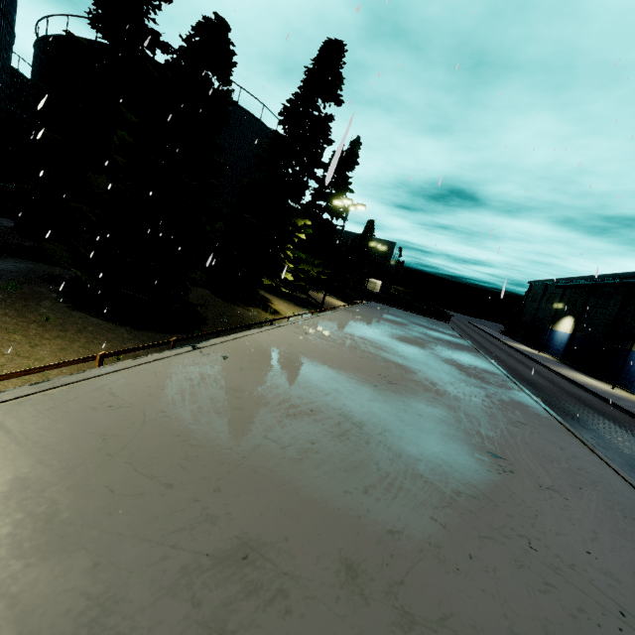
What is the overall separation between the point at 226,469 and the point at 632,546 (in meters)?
1.40

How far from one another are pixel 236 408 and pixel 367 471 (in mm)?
560

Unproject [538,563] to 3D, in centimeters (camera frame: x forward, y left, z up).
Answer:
(90, -62, -69)

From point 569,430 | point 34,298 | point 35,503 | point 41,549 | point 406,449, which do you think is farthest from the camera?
point 34,298

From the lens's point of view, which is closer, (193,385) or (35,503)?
(35,503)

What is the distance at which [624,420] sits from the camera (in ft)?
78.4

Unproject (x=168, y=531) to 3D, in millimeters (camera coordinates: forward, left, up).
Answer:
(691, 325, -465)

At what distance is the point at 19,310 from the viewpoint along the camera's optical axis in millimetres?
9977

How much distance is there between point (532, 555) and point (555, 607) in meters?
0.16

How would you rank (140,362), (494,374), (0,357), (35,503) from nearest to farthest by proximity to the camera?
(35,503)
(140,362)
(494,374)
(0,357)

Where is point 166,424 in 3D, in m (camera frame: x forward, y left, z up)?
(1.06, 0.50, -0.36)

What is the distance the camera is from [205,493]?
2.69 ft

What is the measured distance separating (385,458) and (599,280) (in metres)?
71.8

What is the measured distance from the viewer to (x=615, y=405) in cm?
2830

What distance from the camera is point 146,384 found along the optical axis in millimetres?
1278

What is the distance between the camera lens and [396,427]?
4.98 ft

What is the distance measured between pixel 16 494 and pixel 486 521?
126 centimetres

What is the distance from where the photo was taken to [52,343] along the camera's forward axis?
913 cm

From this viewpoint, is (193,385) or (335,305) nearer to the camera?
(193,385)

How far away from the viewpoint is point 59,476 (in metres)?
0.75

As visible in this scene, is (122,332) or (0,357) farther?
(122,332)

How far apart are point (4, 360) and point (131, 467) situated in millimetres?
10006

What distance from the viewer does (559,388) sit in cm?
2981
